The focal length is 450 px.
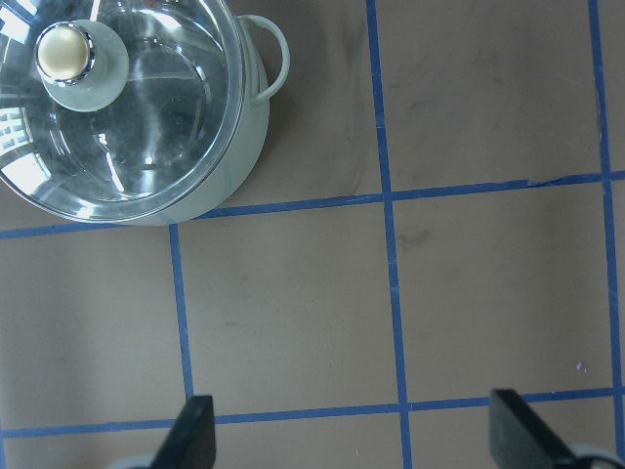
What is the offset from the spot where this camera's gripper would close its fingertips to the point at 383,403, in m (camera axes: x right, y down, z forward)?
(0.063, 0.135, 0.352)

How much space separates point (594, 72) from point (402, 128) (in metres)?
0.211

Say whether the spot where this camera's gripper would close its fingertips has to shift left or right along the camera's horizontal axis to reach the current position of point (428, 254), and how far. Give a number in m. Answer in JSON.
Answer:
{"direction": "right", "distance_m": 0.111}

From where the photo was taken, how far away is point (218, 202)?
18.16 inches

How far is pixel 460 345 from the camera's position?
50.4cm

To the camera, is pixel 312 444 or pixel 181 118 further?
pixel 312 444

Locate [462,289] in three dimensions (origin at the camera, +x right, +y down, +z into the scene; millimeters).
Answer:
(159, 65, 500)

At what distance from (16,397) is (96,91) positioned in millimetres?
410

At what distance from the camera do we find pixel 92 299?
1.710 ft

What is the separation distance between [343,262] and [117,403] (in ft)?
1.023

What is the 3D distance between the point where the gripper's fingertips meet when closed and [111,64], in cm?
30.2

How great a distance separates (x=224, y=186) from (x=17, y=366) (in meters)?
0.349

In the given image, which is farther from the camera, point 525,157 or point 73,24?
point 525,157

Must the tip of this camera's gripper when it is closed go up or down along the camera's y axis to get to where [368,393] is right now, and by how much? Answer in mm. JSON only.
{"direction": "down", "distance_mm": 124}

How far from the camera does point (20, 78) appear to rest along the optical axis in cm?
40.7

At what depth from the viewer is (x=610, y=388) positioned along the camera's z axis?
19.61 inches

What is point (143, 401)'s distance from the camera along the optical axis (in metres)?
0.525

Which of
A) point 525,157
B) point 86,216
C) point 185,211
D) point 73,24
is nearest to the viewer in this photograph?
point 73,24

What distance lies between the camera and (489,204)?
0.493 metres

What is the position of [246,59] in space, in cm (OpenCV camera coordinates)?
(-5.9, -14.1, 37.0)

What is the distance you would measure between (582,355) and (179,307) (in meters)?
0.455

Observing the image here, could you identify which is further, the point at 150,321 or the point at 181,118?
the point at 150,321

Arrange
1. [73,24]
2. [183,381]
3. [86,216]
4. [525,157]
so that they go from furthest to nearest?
[183,381] > [525,157] > [86,216] > [73,24]

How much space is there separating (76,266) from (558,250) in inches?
21.34

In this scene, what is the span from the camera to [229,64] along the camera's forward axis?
370 mm

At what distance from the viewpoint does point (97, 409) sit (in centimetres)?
52.9

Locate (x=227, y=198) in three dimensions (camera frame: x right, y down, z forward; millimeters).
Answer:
(-102, -37, 506)
